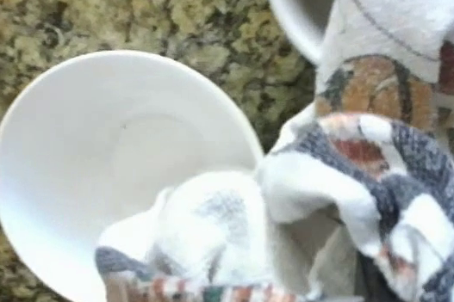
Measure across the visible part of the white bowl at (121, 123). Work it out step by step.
Physical span ~ 12.0 cm
Edges: (13, 247), (197, 73)
Span in the image = sqrt((197 - 13)**2 + (247 - 73)**2) = 253 px
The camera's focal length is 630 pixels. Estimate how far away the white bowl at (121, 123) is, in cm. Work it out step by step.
Distance = focal length * physical span / span in the image = 630 * 12.0 / 253 = 29.9 cm
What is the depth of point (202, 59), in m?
0.326
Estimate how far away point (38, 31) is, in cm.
32.2
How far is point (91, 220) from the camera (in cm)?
32.7
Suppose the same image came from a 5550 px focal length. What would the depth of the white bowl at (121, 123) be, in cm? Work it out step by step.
Distance = focal length * physical span / span in the image = 5550 * 12.0 / 253 = 263.2 cm
